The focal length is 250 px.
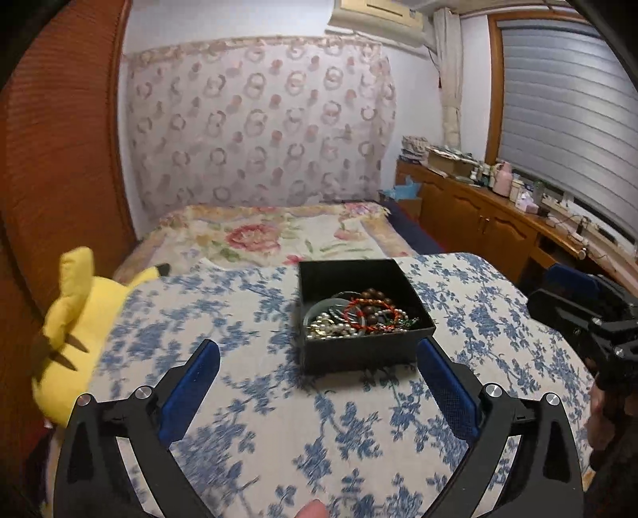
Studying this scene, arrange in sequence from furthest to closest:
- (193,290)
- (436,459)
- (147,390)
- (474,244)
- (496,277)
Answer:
1. (474,244)
2. (496,277)
3. (193,290)
4. (436,459)
5. (147,390)

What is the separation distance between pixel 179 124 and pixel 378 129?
1.71 m

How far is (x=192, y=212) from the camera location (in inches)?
47.51

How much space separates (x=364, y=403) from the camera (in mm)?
208

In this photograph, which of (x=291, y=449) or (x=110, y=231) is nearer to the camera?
(x=291, y=449)

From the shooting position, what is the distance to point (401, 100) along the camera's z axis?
1.79 metres

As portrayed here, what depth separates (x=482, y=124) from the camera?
1432 millimetres

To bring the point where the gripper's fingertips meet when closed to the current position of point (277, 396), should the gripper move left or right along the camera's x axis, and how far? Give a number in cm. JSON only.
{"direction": "left", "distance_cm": 3.9}

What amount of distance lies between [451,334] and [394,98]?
2.27 metres

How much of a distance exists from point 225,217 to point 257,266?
557mm

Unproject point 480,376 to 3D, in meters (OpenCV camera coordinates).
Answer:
(0.190, 0.124, 0.224)

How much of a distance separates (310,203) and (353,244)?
47.91 inches

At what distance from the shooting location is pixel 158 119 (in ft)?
4.54

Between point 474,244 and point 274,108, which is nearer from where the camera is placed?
point 474,244

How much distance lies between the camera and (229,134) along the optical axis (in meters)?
1.66

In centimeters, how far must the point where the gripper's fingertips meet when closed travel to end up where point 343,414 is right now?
12.0

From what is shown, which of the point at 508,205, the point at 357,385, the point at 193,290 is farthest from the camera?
the point at 508,205

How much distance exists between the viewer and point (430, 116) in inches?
74.86

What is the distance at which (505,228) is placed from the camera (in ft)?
3.68

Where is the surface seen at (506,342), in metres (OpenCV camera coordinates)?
(0.265, 0.101, 0.261)

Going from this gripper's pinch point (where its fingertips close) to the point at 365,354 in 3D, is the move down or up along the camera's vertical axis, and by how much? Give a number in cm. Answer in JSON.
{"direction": "down", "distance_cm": 4.4}

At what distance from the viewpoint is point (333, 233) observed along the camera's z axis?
3.847 ft

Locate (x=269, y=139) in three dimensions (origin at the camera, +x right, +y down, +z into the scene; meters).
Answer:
(-0.403, -1.075, 1.774)

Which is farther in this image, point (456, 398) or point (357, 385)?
point (357, 385)

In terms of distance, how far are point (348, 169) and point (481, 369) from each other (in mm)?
2097

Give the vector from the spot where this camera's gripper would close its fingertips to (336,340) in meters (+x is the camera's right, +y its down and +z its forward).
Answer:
(0.015, 0.025, 0.074)

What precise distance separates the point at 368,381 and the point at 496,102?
223.9 centimetres
